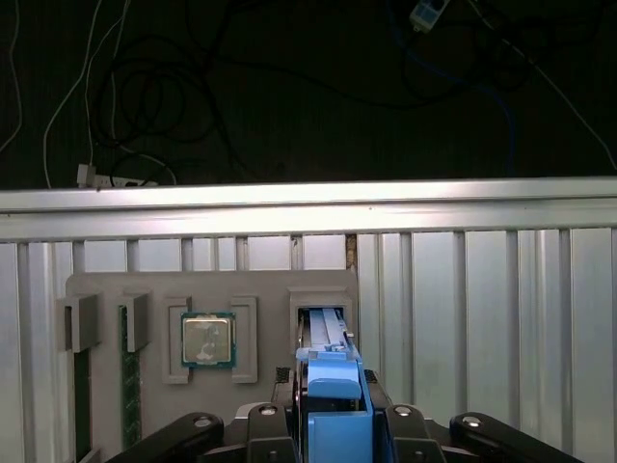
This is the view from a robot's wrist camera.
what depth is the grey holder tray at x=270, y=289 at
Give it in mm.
Depth: 269 millimetres.
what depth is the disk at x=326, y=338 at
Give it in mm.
Depth: 180 millimetres.
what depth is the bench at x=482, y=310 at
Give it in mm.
Depth: 282 millimetres.
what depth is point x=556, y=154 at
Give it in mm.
Depth: 1123 millimetres.
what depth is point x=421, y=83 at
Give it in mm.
Depth: 1107 millimetres.
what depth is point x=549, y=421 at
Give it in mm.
Depth: 284 millimetres.
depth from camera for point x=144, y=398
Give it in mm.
Depth: 268 millimetres.
